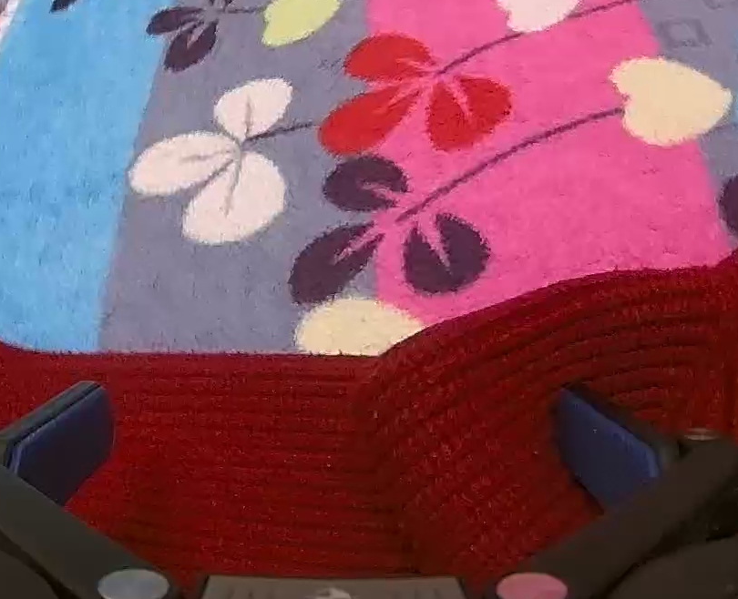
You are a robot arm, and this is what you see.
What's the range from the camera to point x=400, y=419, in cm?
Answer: Around 15.1 cm.
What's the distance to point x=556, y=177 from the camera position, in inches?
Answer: Around 8.4 in.
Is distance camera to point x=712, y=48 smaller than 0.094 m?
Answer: No.
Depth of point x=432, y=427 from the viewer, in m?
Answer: Around 0.149 m.
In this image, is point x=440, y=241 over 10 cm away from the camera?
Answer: Yes.
